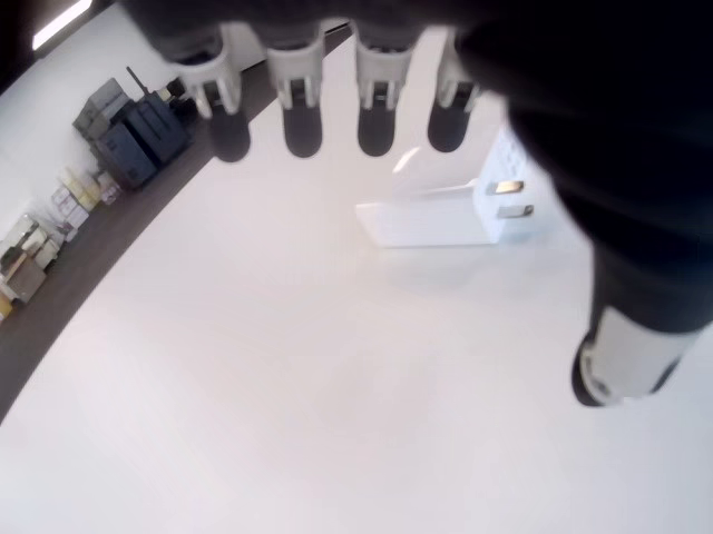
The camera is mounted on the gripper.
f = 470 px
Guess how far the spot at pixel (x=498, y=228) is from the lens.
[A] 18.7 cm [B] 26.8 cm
[A] 18.7 cm
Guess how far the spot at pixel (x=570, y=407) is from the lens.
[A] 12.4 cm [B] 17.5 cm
[A] 12.4 cm
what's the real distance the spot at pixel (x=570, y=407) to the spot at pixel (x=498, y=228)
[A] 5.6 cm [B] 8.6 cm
[B] 8.6 cm
